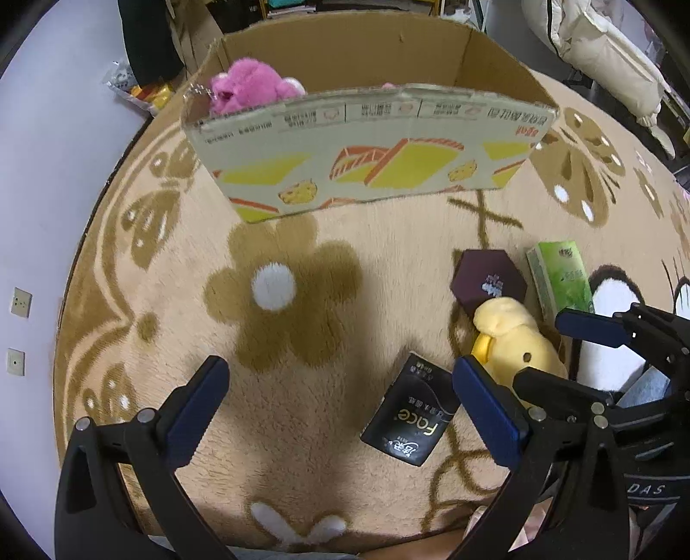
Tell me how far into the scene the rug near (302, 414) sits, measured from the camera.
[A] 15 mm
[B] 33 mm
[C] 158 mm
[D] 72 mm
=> C
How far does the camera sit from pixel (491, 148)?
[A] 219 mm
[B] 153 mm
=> B
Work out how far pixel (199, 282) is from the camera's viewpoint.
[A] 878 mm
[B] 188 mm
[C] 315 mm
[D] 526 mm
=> B
